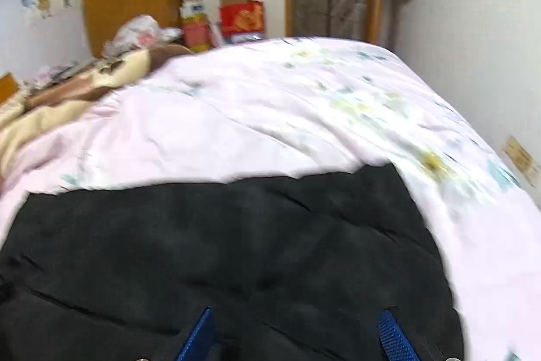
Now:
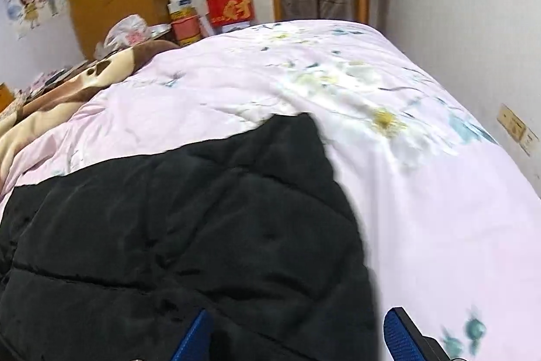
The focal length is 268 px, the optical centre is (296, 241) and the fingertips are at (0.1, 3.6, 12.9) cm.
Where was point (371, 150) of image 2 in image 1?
[424, 193]
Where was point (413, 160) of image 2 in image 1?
[461, 207]
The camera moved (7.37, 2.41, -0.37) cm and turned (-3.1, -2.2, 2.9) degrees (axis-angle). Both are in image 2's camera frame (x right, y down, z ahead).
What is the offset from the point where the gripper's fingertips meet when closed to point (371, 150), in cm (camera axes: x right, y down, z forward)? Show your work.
In image 1: (424, 193)
Lens distortion: too large to triangulate
Depth by eye ≈ 28.5 cm
Right of the camera ≈ 8.6 cm
Down from the camera ≈ -10.5 cm
From the fingertips = (right, down, depth) - fingertips = (8.6, -10.5, 28.5) - (0.1, 3.6, 12.9) = (8.5, -14.1, 15.6) cm
Is that point where the fingertips would close? no
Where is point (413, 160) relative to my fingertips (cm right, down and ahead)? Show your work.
In image 1: (461, 207)
Lens distortion: too large to triangulate
Depth by eye ≈ 26.1 cm
Right of the camera ≈ 12.7 cm
Down from the camera ≈ -8.9 cm
From the fingertips = (right, down, depth) - fingertips = (12.7, -8.9, 26.1) - (0.1, 3.6, 12.9) = (12.6, -12.5, 13.2) cm
Is that point where the fingertips would close? no
